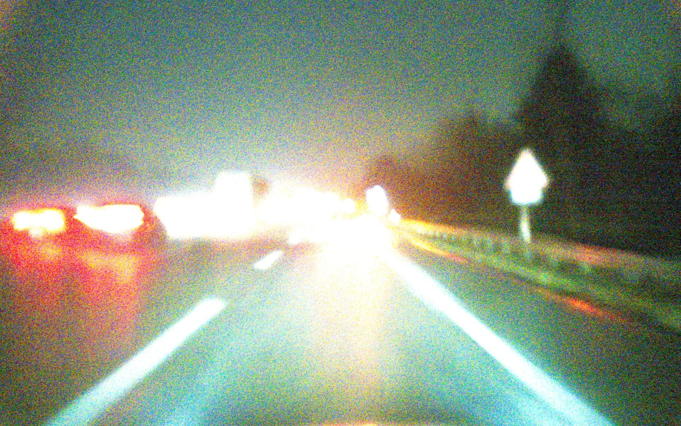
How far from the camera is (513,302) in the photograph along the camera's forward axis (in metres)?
9.92

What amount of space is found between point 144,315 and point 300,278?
486 centimetres

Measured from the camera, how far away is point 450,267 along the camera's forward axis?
1532 cm

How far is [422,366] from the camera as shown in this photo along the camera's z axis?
5872 millimetres

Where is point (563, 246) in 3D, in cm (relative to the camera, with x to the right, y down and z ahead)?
(669, 95, 1750)

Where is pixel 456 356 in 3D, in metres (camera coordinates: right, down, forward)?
(1.25, 1.48, 6.32)

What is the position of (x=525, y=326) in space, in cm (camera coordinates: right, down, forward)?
(248, 144, 782)

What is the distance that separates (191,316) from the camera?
8229 mm

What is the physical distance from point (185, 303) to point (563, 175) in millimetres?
16239

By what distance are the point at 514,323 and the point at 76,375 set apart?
17.9 ft

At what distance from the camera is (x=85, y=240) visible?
18.7 metres

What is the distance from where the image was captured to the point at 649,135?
1880 centimetres

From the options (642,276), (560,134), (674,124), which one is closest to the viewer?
(642,276)

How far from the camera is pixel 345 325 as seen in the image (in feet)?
25.7

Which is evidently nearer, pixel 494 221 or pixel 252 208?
pixel 494 221

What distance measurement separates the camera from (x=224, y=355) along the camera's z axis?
6176 mm

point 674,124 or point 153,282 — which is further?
point 674,124

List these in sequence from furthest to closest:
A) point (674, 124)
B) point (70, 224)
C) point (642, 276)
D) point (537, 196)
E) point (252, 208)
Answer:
point (252, 208)
point (674, 124)
point (70, 224)
point (537, 196)
point (642, 276)

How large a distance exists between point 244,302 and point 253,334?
279 centimetres

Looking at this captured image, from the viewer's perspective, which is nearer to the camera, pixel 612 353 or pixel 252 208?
pixel 612 353

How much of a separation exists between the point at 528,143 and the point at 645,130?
4.43 m

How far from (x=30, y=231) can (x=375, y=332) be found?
18109mm

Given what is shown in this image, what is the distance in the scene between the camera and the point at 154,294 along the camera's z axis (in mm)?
10495
